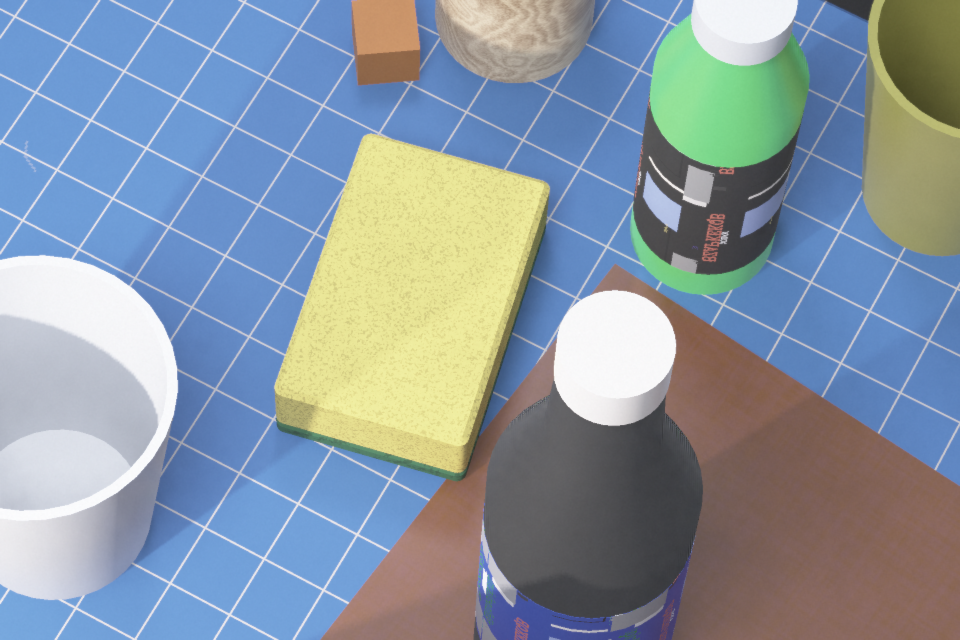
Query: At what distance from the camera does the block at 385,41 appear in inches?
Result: Around 46.1 inches.
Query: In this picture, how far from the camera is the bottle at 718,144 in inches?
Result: It's roughly 41.9 inches from the lens.
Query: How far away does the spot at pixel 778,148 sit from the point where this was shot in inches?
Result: Estimated at 42.4 inches.
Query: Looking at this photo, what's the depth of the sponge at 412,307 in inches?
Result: Somewhere near 44.0 inches.
